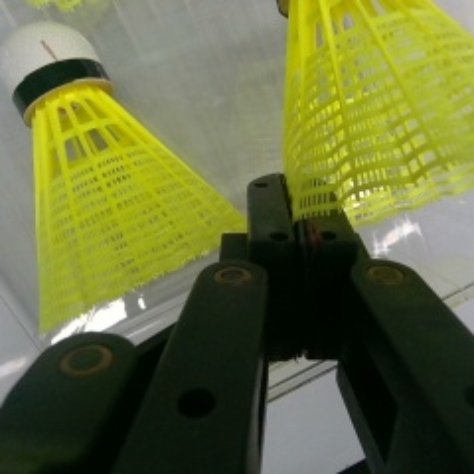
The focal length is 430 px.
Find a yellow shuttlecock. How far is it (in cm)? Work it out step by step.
Pixel: (133, 216)
Endpoints: (20, 31), (145, 282)
Apparent span = sqrt((145 - 20)^2 + (282 - 31)^2) = 280 px
Physical span ≈ 7.5 cm
Distance from the camera = focal length * physical span / apparent span = 430 * 7.5 / 280 = 11.5 cm
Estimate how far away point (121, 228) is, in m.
0.108
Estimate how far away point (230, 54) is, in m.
0.147
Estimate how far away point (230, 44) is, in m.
0.146
